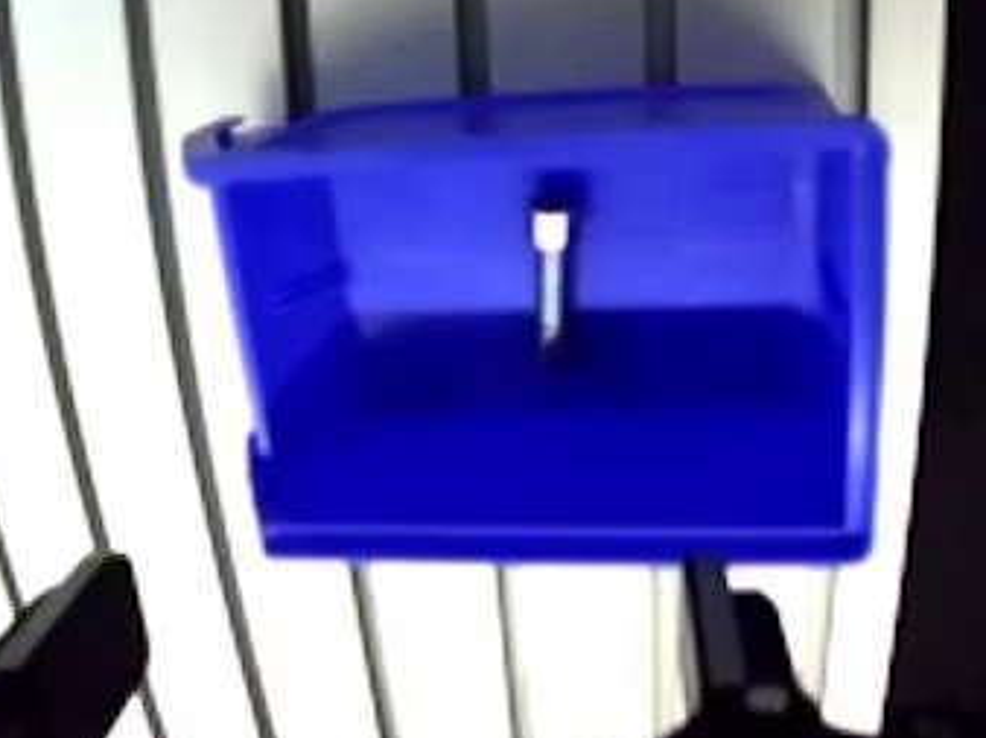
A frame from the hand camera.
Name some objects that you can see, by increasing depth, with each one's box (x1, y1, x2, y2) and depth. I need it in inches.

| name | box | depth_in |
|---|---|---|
| silver metal bolt | [531, 210, 572, 353] | 11.4 |
| blue plastic bin | [187, 88, 887, 560] | 12.3 |

